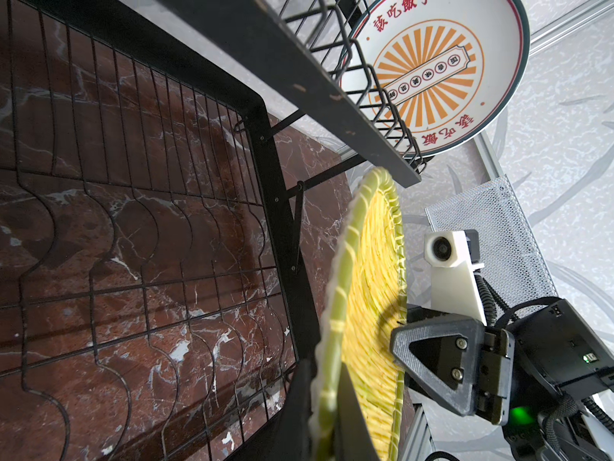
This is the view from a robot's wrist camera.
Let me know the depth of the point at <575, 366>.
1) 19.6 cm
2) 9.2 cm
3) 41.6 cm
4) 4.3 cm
1
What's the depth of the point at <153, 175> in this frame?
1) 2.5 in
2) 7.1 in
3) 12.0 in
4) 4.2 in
3
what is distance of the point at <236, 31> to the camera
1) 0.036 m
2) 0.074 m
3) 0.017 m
2
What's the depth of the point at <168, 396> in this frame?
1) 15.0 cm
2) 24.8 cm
2
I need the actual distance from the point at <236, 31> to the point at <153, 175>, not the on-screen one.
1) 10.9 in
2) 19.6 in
1
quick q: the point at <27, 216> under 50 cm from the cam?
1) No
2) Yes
2
